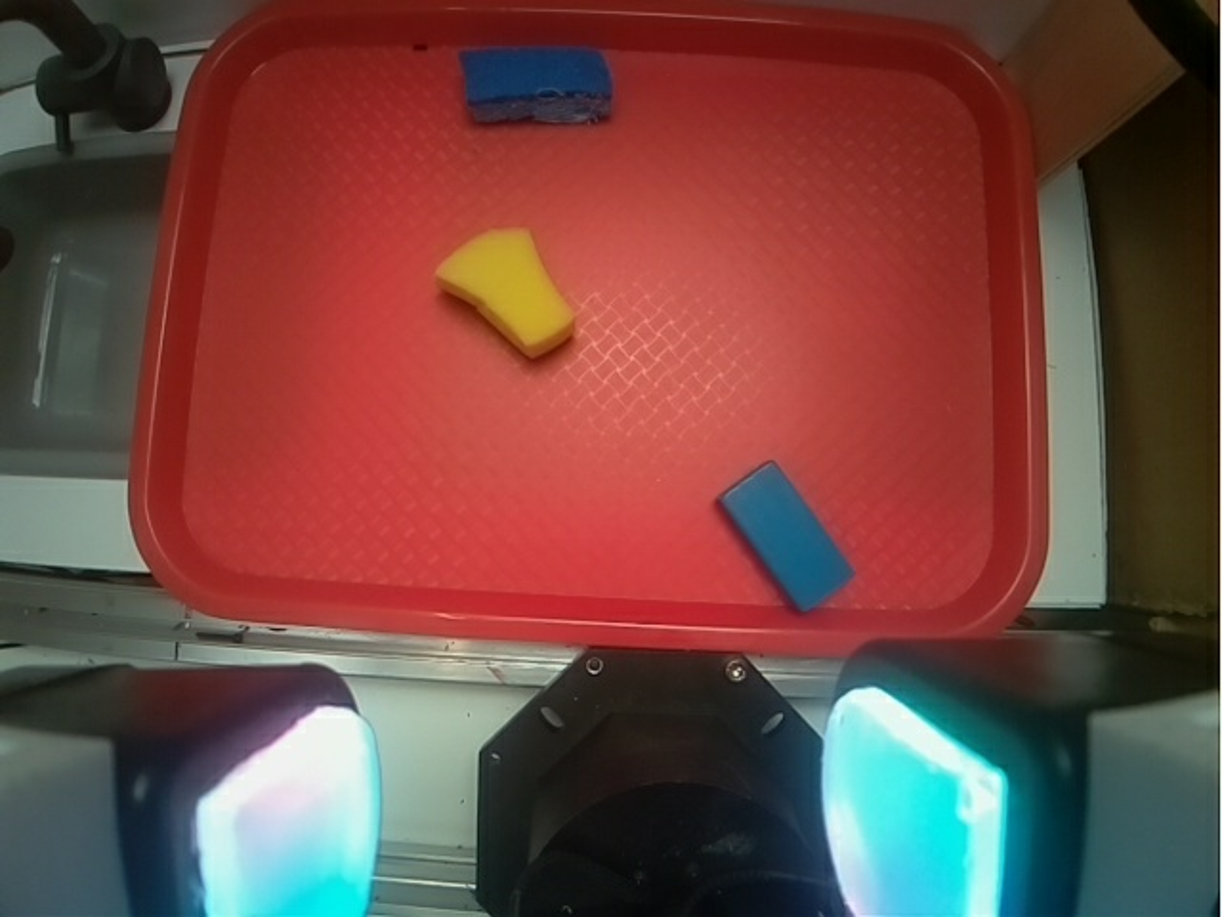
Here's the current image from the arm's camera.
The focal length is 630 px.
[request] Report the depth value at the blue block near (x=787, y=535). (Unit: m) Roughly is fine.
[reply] 0.27
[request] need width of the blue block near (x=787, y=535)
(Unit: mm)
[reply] 31
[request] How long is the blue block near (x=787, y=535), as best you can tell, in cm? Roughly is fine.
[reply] 6
